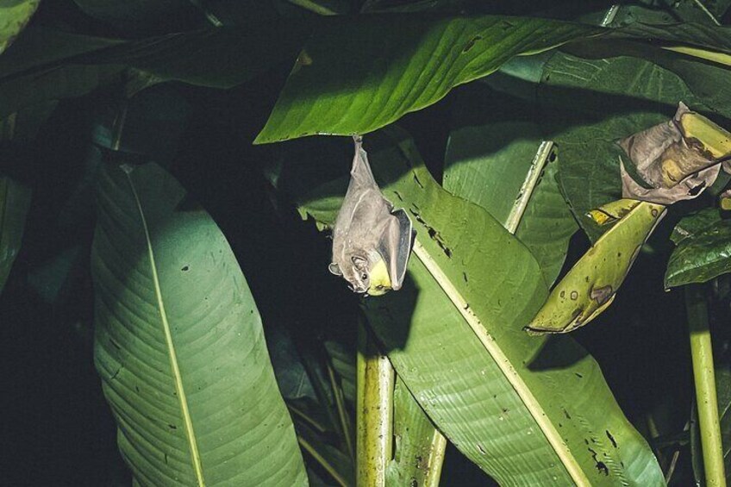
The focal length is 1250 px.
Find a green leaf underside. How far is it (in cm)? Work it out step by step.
Location: (398, 67)
Edge pixels: (259, 134), (597, 28)
Apparent span = √((597 - 259)² + (134 - 28)²) = 354 px
Real span ≈ 17.6 cm
Distance = focal length · real span / apparent span = 1250 · 17.6 / 354 = 62.1 cm
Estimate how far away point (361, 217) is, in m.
0.65
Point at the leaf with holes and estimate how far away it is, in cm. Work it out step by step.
Location: (182, 342)
Edge pixels: (117, 166), (231, 484)
Apparent span = √((231 - 117)² + (484 - 166)²) = 338 px
Real span ≈ 21.0 cm
Distance = focal length · real span / apparent span = 1250 · 21.0 / 338 = 77.7 cm
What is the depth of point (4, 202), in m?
0.81
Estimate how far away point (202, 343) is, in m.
0.77
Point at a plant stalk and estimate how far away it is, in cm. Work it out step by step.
Location: (372, 413)
Edge pixels: (362, 323), (374, 485)
Apparent span = √((374 - 362)² + (485 - 323)²) = 162 px
Real span ≈ 11.3 cm
Distance = focal length · real span / apparent span = 1250 · 11.3 / 162 = 87.2 cm
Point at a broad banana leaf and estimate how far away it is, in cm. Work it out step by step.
Location: (489, 341)
Edge pixels: (367, 137), (592, 483)
Apparent span = √((592 - 367)² + (483 - 137)²) = 413 px
Real span ≈ 25.9 cm
Distance = focal length · real span / apparent span = 1250 · 25.9 / 413 = 78.4 cm
